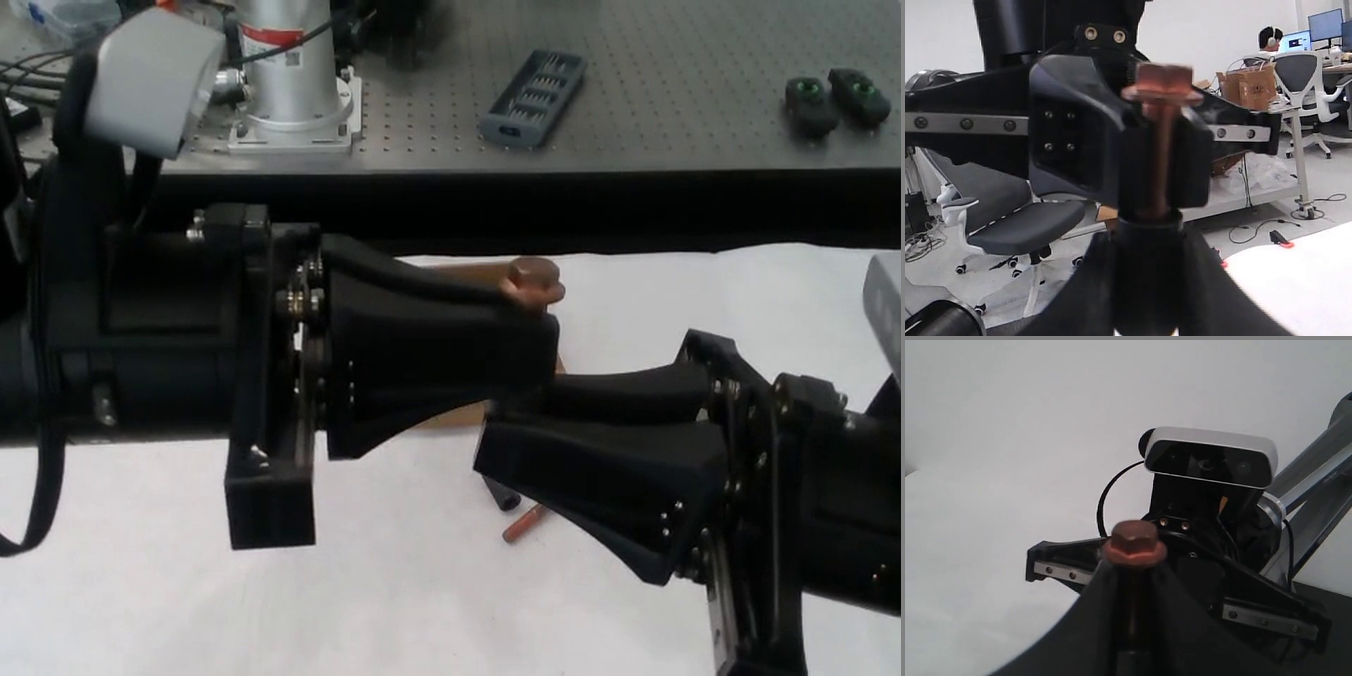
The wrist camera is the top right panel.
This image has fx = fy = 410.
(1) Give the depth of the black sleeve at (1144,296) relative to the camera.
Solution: It's roughly 0.3 feet from the lens.
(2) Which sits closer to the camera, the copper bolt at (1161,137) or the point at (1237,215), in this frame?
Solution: Closer: the copper bolt at (1161,137)
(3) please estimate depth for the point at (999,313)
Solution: Roughly 7.4 feet.
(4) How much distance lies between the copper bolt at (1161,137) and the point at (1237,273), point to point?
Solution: Best guess: 2.1 feet.
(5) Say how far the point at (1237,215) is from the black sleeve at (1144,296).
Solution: About 9.9 feet apart.
